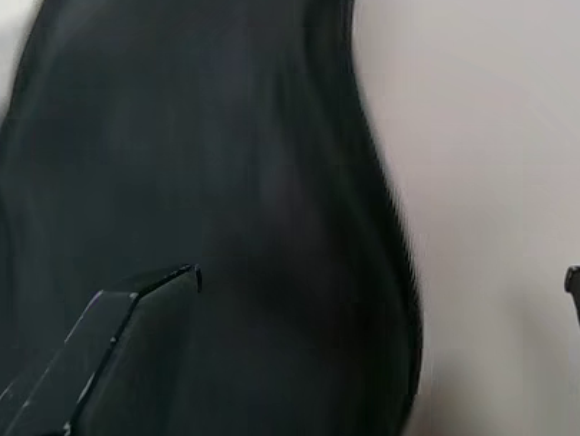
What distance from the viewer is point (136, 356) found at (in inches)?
2.90

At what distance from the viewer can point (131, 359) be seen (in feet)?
0.237

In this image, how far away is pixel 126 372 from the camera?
0.071 m

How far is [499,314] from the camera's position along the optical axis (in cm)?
13.6

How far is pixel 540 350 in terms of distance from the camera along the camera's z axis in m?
0.128
